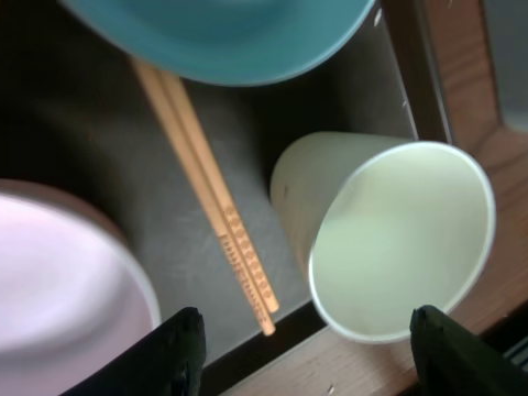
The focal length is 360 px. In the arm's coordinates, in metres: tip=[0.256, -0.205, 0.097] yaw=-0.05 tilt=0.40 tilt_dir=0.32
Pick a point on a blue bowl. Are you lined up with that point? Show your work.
Blue bowl: at (222, 42)
Spot straight below the gripper: (232, 208)
Gap right in the image ≈ -0.004 m
Gap up in the image ≈ 0.077 m
Image right, in the arm's axes = (cos(yaw), sin(yaw)) = (cos(-0.05), sin(-0.05)) = (0.999, -0.050)
Image up, in the arm's axes = (-sin(yaw), cos(yaw)) = (0.050, 0.999)
Move = gap right × image right + gap up × image up = -0.004 × (0.999, -0.050) + 0.077 × (0.050, 0.999) = (0.000, 0.077) m
Goal = tip + move = (0.256, -0.205) + (0.000, 0.077) = (0.256, -0.128) m
Length of the move = √(0.000² + 0.077²) = 0.077 m
Lined up (within 0.02 m)? 0.077 ≥ 0.02, so no
